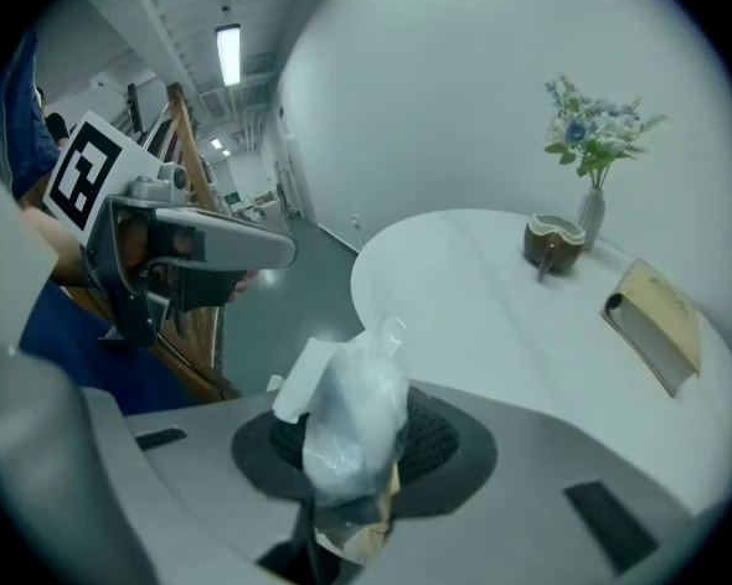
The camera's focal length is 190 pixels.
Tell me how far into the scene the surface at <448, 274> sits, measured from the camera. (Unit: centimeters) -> Roughly 26 cm.
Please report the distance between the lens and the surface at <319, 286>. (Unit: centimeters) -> 151 cm or so.
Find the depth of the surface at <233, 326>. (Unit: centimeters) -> 126 cm or so.
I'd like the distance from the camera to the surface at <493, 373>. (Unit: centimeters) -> 14 cm.
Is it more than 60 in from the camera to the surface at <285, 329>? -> no
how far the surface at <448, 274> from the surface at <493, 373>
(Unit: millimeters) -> The distance is about 152 mm.
